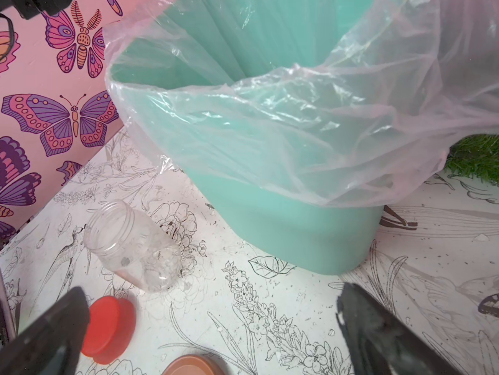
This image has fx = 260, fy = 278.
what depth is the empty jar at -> approximately 29.6 cm
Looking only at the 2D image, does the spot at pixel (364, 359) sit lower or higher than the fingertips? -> lower
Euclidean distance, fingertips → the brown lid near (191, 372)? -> approximately 24.1 cm
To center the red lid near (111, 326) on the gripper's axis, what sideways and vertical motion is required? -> left: 13.1 cm; down: 24.2 cm
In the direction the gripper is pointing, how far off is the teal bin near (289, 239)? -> approximately 12.9 cm
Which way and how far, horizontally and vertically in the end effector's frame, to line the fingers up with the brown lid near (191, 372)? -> left: 2.4 cm; down: 22.5 cm
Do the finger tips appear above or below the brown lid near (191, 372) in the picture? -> above
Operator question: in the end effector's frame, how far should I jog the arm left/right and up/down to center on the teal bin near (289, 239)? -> right: 7.3 cm; down: 9.5 cm
